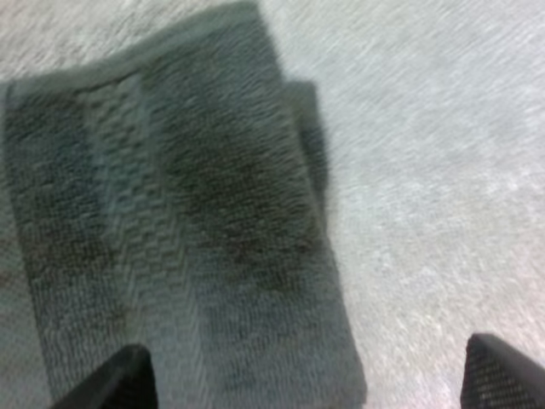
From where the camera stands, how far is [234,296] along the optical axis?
0.134 meters

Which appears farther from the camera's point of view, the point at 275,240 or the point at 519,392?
the point at 275,240

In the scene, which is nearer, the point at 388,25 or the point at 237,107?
the point at 237,107

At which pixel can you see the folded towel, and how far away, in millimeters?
[178,230], 131 millimeters

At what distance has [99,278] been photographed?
132 mm

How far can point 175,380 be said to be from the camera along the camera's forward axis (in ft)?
0.431

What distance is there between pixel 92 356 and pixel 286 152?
7.0cm

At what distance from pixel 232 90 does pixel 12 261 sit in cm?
7.1

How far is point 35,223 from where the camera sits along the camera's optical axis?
0.435 ft

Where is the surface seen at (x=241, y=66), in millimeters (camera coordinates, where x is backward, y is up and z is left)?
(-128, 36, 10)

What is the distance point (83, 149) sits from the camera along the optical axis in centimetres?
12.9

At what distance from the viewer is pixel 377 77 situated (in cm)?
21.8

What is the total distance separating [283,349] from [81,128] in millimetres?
75

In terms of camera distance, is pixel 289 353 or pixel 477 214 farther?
pixel 477 214

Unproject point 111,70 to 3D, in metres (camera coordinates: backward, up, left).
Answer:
(-0.128, 0.035, 0.042)

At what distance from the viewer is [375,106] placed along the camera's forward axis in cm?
22.2

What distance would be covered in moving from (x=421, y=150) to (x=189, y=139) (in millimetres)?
130

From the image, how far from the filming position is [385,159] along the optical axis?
22.9cm
